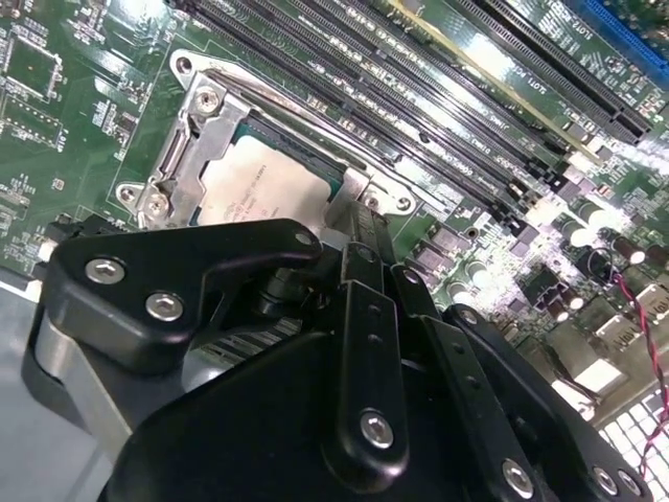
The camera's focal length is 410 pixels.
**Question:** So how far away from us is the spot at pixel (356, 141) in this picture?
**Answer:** about 15.3 cm

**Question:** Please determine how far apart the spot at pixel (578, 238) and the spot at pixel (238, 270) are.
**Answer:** about 13.9 cm

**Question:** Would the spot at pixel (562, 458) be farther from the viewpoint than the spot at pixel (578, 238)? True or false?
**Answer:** false

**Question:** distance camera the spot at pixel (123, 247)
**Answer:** about 7.8 cm

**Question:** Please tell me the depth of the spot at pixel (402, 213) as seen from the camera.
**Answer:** about 16.7 cm

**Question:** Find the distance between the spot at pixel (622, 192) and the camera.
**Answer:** about 16.4 cm

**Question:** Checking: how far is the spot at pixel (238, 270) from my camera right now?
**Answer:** about 9.2 cm

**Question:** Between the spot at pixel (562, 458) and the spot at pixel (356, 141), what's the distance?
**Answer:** about 11.5 cm

